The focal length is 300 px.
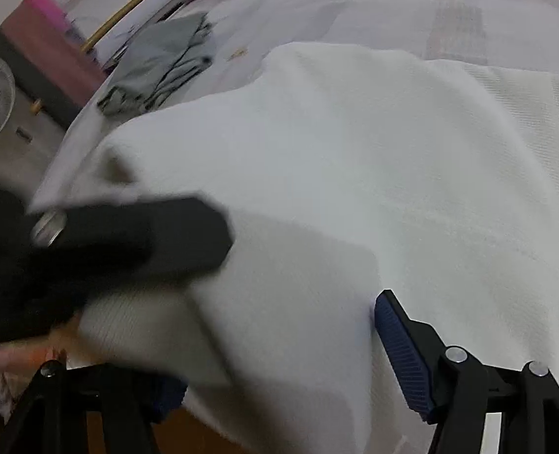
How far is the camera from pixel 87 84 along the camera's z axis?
3.976ft

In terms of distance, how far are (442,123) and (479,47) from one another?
0.223 m

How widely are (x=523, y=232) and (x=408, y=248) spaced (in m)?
0.074

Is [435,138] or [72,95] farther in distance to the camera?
[72,95]

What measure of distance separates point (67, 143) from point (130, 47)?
12.32 inches

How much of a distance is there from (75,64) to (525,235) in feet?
5.767

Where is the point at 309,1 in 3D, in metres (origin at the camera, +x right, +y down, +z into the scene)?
(0.058, -0.482, 0.517)

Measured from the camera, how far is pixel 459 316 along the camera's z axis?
132 millimetres

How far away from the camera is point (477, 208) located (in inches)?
5.91

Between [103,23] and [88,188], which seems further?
[103,23]

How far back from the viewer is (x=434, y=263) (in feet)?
0.481

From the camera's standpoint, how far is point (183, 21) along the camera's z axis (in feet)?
1.576

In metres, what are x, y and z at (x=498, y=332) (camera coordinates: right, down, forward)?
(0.113, 0.056, 0.121)

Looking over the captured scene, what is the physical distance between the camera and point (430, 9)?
34.3 centimetres

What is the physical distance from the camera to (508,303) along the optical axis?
0.124m

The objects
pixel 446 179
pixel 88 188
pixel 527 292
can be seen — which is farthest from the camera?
pixel 446 179

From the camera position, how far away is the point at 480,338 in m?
0.124
